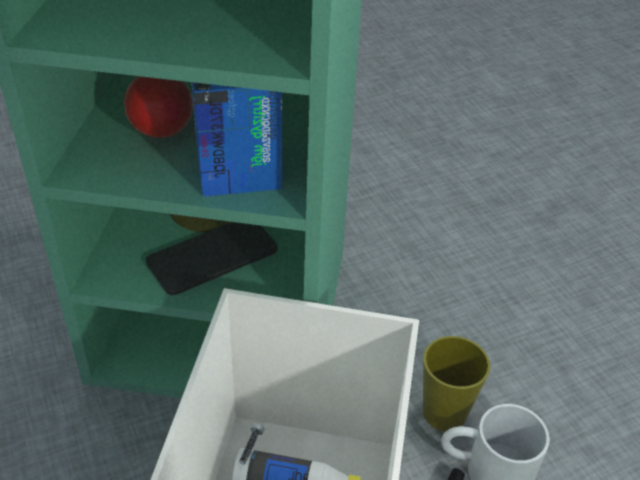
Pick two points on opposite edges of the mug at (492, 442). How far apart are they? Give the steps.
Actual size: about 11.6 cm
Edge pixels: (441, 442), (548, 442)
Apparent size = 548 - 441 = 107 px
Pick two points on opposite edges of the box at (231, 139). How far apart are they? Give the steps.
Actual size: about 7.8 cm
Edge pixels: (196, 139), (281, 139)
Apparent size = 281 - 196 = 85 px
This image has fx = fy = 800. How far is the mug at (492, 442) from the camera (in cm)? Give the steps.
Distance from the camera = focal length * actual size / apparent size = 800 * 11.6 / 107 = 86.7 cm
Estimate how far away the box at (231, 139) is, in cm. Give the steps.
Distance from the camera = focal length * actual size / apparent size = 800 * 7.8 / 85 = 73.4 cm
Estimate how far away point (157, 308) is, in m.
0.873
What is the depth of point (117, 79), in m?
0.920
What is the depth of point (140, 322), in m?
1.050
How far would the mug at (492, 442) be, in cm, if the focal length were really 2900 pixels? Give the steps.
Distance from the camera = focal length * actual size / apparent size = 2900 * 11.6 / 107 = 314.4 cm
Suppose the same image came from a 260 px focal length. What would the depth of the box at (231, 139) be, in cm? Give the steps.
Distance from the camera = focal length * actual size / apparent size = 260 * 7.8 / 85 = 23.9 cm
